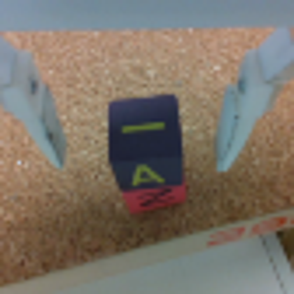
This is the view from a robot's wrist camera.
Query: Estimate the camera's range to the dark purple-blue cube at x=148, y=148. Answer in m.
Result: Approximately 0.169 m.
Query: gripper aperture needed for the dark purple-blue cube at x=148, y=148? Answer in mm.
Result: Around 32 mm, I'd say.
